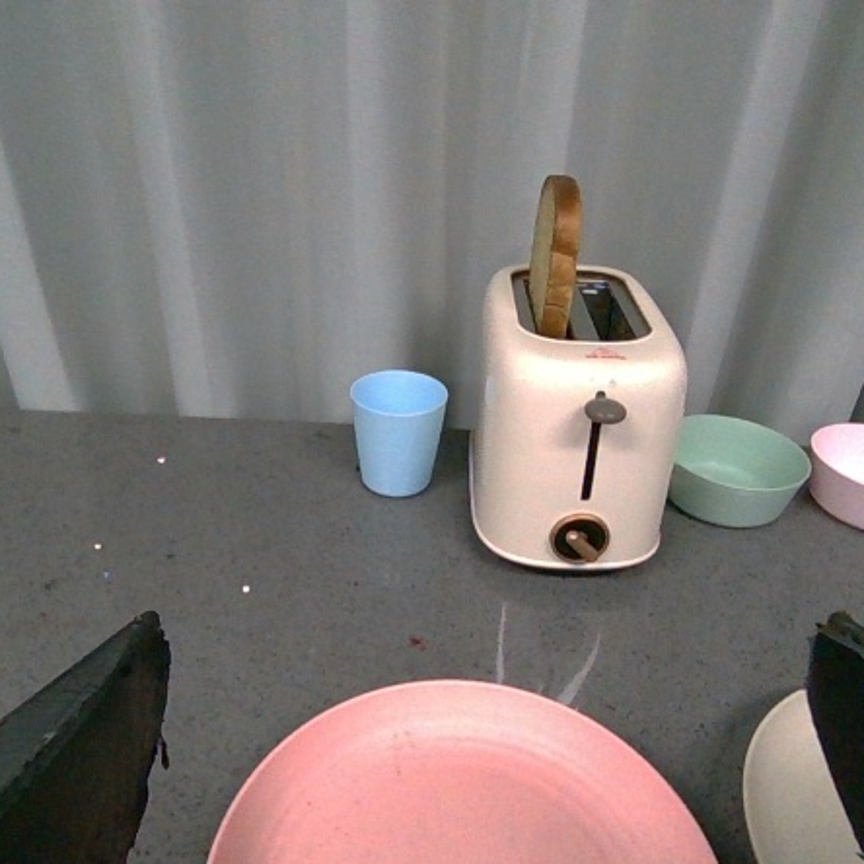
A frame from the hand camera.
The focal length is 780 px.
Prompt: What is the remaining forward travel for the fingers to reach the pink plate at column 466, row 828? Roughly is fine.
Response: approx. 171 millimetres

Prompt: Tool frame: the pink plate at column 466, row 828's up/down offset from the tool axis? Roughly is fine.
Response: down 276 millimetres

